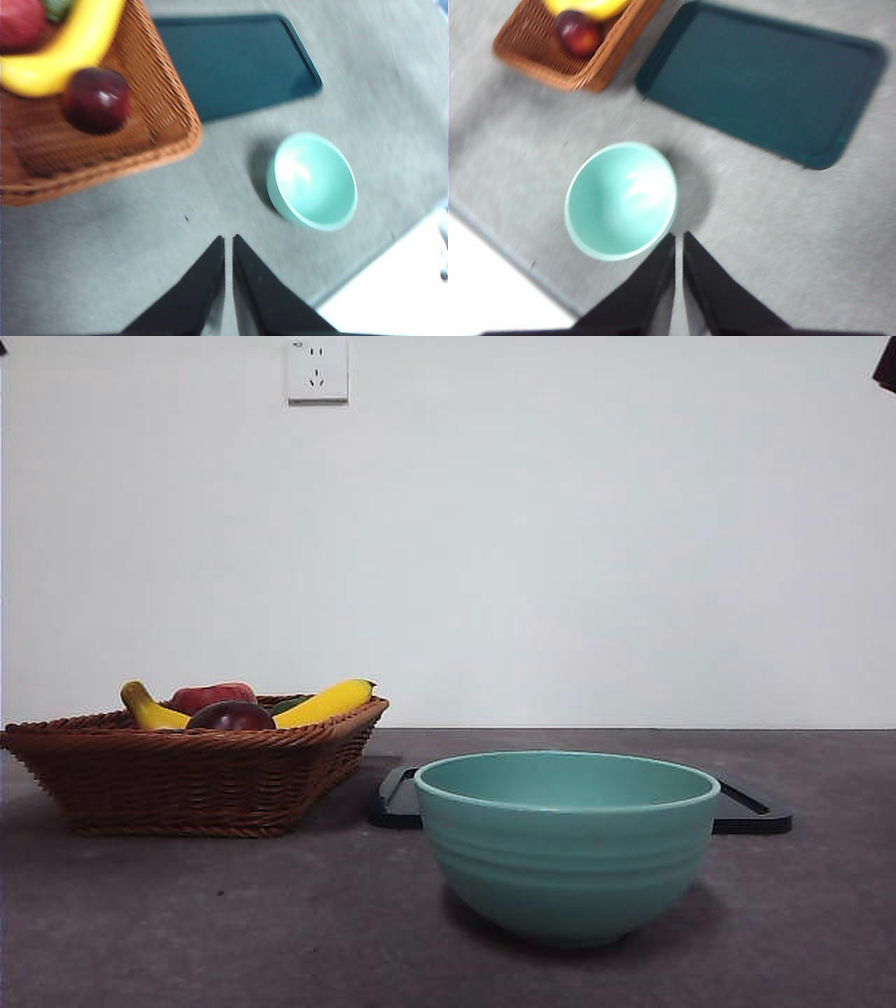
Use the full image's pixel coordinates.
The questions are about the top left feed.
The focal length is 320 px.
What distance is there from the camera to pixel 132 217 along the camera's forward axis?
1.078 ft

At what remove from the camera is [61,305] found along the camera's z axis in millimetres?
277

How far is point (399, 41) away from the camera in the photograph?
2.306 ft

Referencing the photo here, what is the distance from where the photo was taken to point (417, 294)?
457mm

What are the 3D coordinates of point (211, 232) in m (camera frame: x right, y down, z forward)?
(-0.020, 0.073, 0.359)

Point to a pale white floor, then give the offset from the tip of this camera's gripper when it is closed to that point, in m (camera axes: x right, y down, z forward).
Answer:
(406, 281), offset (0.252, 0.132, 0.334)

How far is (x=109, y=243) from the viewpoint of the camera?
0.311 m

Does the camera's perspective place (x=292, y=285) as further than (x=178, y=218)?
Yes

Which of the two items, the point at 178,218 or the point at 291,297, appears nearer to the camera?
the point at 291,297

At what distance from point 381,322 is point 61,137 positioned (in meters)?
0.442

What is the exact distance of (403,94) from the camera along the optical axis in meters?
0.632

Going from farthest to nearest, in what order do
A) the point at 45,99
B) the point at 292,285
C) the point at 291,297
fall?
the point at 292,285 > the point at 45,99 > the point at 291,297

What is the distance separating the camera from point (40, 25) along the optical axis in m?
0.308

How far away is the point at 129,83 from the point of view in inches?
14.61

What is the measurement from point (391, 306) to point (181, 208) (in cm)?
31.5

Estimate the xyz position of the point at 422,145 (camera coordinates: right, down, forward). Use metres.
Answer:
(0.360, -0.043, 0.596)

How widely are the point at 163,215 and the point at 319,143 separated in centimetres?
21.5

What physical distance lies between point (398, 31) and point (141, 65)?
62.9 cm
